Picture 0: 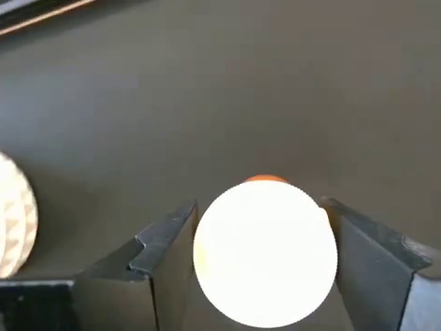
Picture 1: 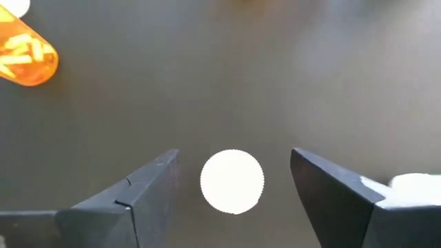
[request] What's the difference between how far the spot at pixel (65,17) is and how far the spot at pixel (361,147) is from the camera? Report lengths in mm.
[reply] 28 mm
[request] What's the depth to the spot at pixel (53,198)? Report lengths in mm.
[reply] 153 mm
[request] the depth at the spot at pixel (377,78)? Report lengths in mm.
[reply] 174 mm
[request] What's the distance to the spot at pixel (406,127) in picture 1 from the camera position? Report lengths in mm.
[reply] 164 mm
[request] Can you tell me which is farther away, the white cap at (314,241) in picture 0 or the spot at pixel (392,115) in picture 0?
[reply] the spot at pixel (392,115) in picture 0
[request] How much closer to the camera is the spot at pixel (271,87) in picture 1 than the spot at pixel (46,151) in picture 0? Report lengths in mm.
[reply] 106 mm
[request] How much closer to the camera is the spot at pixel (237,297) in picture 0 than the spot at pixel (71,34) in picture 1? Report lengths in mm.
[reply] 98 mm
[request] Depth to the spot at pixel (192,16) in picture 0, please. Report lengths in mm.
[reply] 236 mm
